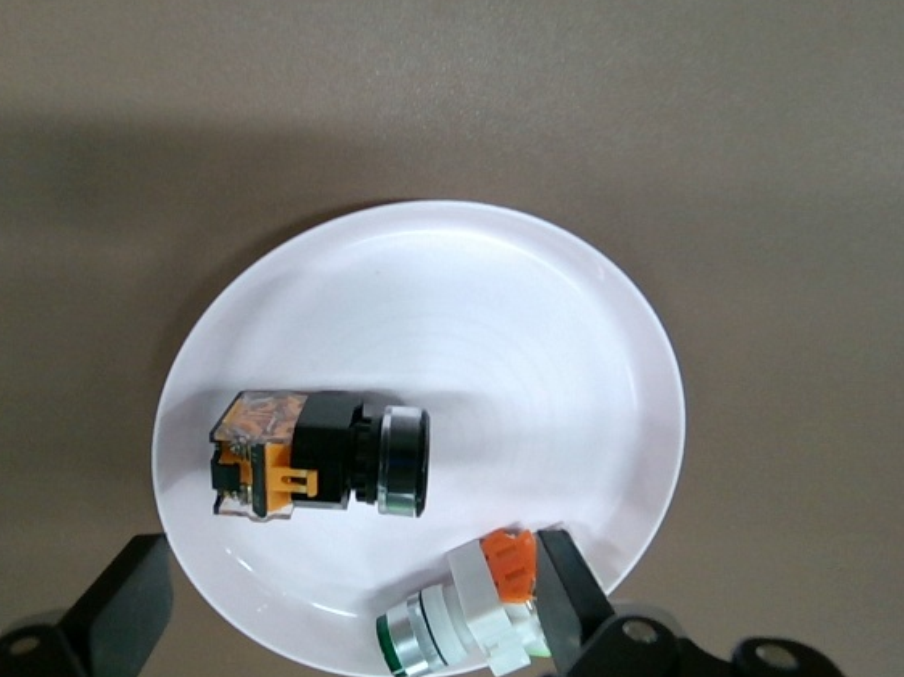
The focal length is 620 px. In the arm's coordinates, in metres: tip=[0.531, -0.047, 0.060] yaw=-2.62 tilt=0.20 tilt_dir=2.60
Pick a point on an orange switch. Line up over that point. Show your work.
Orange switch: pixel (317, 455)
Where the gripper would land: (347, 488)
Error right in the picture ≈ -0.009 m
Error up in the picture ≈ 0.011 m
Picture right, in the arm's axes = (cos(yaw), sin(yaw)) = (cos(-2.62), sin(-2.62)) = (-0.867, -0.498)
Picture up, in the arm's axes = (-sin(yaw), cos(yaw)) = (0.498, -0.867)
Move = error right * picture right + error up * picture up = -0.009 * (-0.867, -0.498) + 0.011 * (0.498, -0.867) = (0.013, -0.005) m
New position = tip + move = (0.531, -0.047) + (0.013, -0.005) = (0.544, -0.052) m
Distance to move = sqrt(0.013^2 + (-0.005)^2) = 0.014 m
Lined up before the move (within 0.02 m)? 0.014 < 0.02, so yes
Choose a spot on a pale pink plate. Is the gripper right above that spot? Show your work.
Pale pink plate: pixel (518, 346)
Where the gripper would land: (347, 488)
Error right in the picture ≈ 0.063 m
Error up in the picture ≈ 0.029 m
Picture right, in the arm's axes = (cos(yaw), sin(yaw)) = (cos(-2.62), sin(-2.62)) = (-0.867, -0.498)
Picture up, in the arm's axes = (-sin(yaw), cos(yaw)) = (0.498, -0.867)
Move = error right * picture right + error up * picture up = 0.063 * (-0.867, -0.498) + 0.029 * (0.498, -0.867) = (-0.040, -0.057) m
New position = tip + move = (0.531, -0.047) + (-0.040, -0.057) = (0.491, -0.104) m
Distance to move = sqrt((-0.040)^2 + (-0.057)^2) = 0.070 m
Lined up (within 0.02 m)? 0.070 >= 0.02, so no
